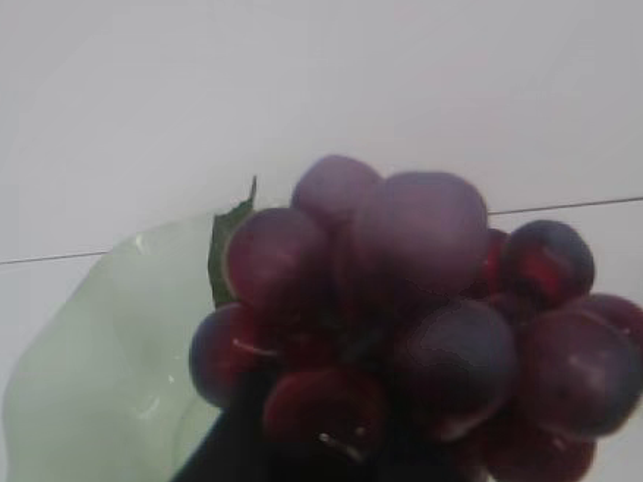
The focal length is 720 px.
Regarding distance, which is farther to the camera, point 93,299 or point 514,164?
point 514,164

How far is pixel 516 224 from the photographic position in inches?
16.48

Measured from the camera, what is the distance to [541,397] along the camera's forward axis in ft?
0.323

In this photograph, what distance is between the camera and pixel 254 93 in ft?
1.508

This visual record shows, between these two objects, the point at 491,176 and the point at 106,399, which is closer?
the point at 106,399

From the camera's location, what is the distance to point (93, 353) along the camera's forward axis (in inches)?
12.64

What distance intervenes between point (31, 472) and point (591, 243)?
30.9 centimetres

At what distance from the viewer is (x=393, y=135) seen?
1.467ft

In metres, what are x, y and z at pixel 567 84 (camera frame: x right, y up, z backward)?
(0.159, 0.101, -0.472)

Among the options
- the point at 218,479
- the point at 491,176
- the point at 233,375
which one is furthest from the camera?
the point at 491,176

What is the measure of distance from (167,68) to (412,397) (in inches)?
16.07

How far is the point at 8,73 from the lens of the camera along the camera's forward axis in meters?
0.461

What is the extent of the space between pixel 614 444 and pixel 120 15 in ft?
1.307

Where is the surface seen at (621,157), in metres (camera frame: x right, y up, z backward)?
(0.182, 0.051, -0.444)

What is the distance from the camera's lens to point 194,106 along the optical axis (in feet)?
1.485

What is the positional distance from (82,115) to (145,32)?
77 mm

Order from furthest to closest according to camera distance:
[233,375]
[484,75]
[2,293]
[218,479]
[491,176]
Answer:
[484,75] → [491,176] → [2,293] → [233,375] → [218,479]

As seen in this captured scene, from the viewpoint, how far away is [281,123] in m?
0.449

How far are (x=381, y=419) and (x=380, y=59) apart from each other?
0.406 meters

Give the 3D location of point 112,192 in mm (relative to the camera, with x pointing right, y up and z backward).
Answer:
(-123, 28, -419)

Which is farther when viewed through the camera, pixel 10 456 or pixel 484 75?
pixel 484 75

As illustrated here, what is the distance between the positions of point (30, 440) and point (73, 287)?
112mm

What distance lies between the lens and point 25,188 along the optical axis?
41.9 centimetres
